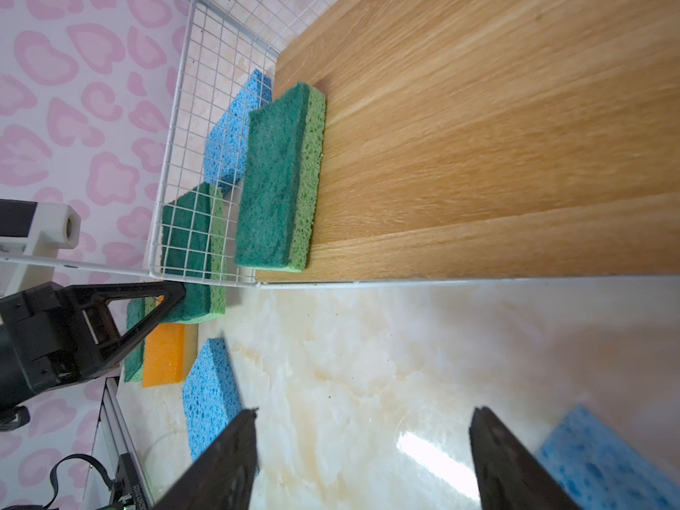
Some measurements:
Which of the blue sponge at (213, 404) or the green sponge at (286, 135) survives longer if the picture is cropped upward from its bottom? Format: JSON
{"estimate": "the green sponge"}
Placing a thin print of this photo face down on a lightbox and looking down through the paper, which side would the lowest oak board at (567, 124) appear on: left or right? Format: JSON
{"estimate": "left"}
If a level laser beam moves downward across the image from its top, which of the green sponge at (286, 135) or the blue sponge at (213, 404) does it cross first? Format: JSON
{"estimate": "the green sponge"}
